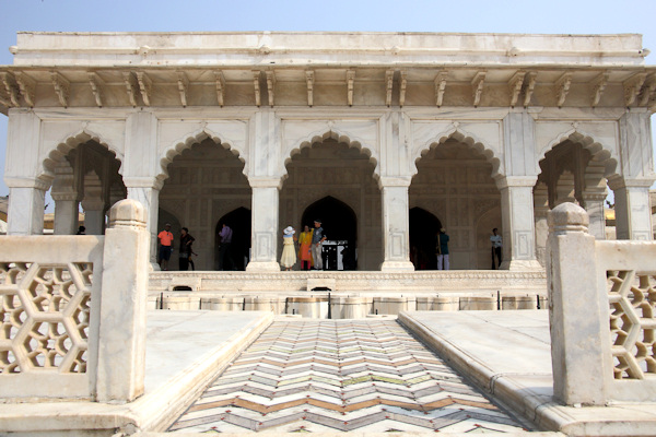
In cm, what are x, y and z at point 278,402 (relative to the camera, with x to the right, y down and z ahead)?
(-21, 77, 219)

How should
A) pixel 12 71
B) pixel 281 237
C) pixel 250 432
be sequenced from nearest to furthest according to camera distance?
pixel 250 432
pixel 12 71
pixel 281 237

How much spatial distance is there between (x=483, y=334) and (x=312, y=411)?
2.01 meters

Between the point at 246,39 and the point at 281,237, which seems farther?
the point at 281,237

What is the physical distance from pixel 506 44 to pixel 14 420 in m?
9.71

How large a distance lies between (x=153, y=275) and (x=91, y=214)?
4.61 meters

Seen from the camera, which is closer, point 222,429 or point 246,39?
point 222,429

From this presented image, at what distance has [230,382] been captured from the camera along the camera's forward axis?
2.54 metres

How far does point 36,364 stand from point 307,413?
3.45 ft

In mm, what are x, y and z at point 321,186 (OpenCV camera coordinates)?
(-146, -783, 12789)

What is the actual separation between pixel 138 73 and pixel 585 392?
848 cm

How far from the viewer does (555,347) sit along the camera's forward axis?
2004 millimetres

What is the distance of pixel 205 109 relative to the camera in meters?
9.33

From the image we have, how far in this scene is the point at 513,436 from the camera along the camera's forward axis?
1.69 meters

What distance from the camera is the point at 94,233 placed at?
11.4 metres

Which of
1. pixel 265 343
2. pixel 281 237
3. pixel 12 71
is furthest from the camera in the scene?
pixel 281 237

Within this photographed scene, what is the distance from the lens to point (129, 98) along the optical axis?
921cm

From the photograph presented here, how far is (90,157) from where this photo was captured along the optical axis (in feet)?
38.6

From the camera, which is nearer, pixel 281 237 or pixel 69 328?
pixel 69 328

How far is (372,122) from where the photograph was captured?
9422 millimetres

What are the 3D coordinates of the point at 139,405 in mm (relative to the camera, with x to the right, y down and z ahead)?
(-662, 658, 1849)

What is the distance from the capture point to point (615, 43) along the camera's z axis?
375 inches

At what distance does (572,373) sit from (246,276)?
7.11 m
